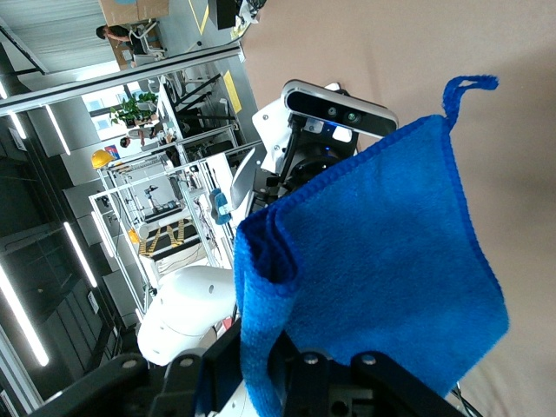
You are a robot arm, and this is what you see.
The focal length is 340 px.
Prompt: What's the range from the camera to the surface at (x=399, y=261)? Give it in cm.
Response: 16.6

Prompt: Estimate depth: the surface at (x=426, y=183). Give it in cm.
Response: 17.0

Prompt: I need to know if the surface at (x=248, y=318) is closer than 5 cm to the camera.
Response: No

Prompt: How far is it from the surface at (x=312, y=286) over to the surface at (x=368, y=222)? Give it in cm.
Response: 4.1

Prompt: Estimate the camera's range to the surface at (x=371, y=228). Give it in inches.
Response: 6.3

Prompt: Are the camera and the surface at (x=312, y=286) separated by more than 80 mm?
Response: Yes

